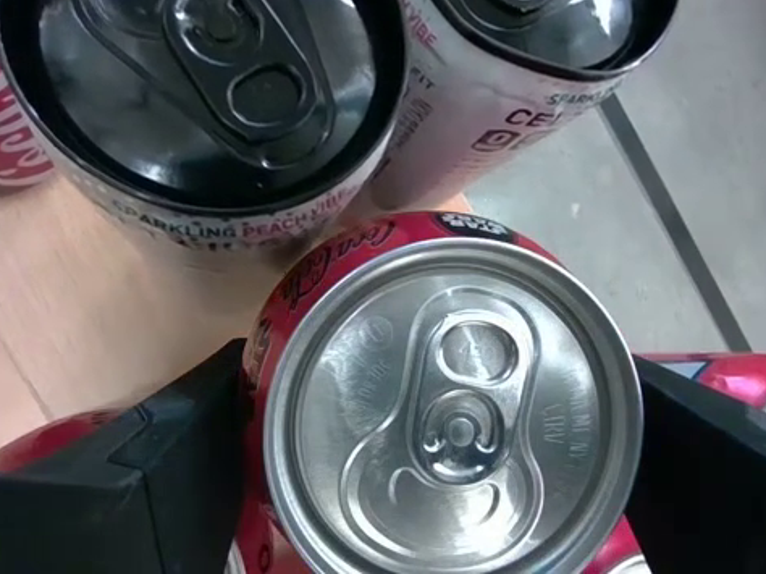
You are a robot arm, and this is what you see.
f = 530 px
Straight-line range from the fingertips to the silver-topped can at (445, 429): 36mm.
